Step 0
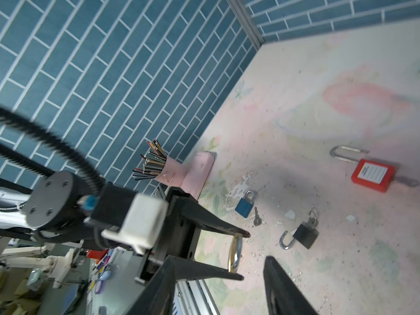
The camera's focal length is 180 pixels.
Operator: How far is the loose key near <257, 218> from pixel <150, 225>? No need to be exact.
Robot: 32 centimetres.
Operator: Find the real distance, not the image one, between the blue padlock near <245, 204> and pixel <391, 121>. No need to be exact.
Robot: 32 centimetres.
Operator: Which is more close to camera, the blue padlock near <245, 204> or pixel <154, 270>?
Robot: Pixel <154, 270>.
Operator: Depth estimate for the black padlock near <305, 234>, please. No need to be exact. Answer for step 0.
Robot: 31 centimetres.
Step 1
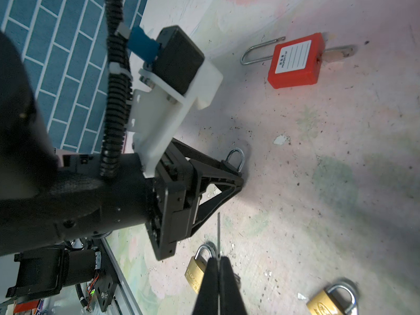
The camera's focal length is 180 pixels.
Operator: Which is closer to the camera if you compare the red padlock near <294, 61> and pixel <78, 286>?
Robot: The red padlock near <294, 61>.
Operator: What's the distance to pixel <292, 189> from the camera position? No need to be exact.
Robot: 17 centimetres.
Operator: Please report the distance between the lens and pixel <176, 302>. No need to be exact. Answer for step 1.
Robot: 24 centimetres.
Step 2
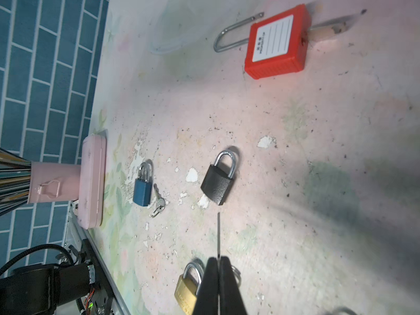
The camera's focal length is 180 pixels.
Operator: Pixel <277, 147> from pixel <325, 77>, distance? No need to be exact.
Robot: 6 centimetres.
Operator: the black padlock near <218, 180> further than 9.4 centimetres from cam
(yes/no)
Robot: Yes.
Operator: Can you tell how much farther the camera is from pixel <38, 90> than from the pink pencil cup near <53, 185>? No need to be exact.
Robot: 8 centimetres.
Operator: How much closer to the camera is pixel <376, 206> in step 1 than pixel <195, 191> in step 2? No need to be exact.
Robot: 9 centimetres.
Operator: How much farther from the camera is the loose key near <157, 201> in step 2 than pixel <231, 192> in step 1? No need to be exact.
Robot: 7 centimetres.
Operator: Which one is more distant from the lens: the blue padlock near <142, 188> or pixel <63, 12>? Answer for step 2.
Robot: Pixel <63, 12>.
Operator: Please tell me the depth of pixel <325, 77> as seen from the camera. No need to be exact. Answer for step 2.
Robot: 13 centimetres.
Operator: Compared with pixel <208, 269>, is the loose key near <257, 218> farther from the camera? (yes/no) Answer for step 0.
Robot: Yes.
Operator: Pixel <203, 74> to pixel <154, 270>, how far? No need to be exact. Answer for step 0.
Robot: 70 centimetres.
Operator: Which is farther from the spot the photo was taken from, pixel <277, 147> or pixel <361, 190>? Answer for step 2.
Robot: Pixel <277, 147>.
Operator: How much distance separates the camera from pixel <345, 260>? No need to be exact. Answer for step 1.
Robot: 13 centimetres.
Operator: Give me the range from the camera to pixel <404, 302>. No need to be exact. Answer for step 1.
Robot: 11 centimetres.
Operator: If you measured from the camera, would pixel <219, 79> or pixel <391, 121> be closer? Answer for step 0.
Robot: Pixel <391, 121>.
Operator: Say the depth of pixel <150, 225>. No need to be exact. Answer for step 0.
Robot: 13 centimetres.
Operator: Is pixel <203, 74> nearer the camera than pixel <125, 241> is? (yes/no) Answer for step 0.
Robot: No.
